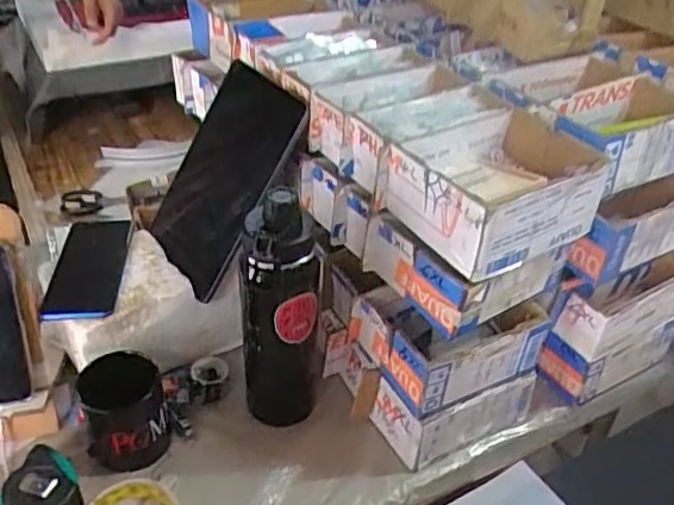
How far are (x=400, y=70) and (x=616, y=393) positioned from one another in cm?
47.6

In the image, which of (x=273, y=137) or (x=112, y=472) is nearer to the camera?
(x=112, y=472)

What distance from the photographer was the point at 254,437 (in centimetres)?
77.6

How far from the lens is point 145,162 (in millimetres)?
1351

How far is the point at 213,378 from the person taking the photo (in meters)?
0.810

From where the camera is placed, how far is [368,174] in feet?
2.313

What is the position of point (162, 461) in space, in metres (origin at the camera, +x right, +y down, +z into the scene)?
(-0.193, 0.231, 0.748)

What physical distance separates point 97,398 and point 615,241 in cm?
54.6

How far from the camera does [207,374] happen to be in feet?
2.644

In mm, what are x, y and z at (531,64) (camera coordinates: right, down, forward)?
(230, -221, 799)

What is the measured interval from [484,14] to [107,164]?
2.734 ft

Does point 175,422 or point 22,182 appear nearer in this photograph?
point 175,422

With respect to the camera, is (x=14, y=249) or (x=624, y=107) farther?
(x=624, y=107)

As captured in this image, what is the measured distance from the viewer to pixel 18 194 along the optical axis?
4.113 feet

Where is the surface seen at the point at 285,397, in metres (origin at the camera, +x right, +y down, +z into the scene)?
(-0.061, 0.170, 0.795)

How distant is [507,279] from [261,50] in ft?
1.339

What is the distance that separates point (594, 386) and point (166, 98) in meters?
0.973

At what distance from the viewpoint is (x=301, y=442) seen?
2.472 ft

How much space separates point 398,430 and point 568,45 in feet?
1.606

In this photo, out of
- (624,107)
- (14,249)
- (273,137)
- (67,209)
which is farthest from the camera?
(67,209)

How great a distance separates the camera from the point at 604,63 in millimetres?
830

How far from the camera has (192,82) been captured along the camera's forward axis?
97.1 cm

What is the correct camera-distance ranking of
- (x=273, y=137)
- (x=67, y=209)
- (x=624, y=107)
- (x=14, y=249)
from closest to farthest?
(x=14, y=249)
(x=624, y=107)
(x=273, y=137)
(x=67, y=209)
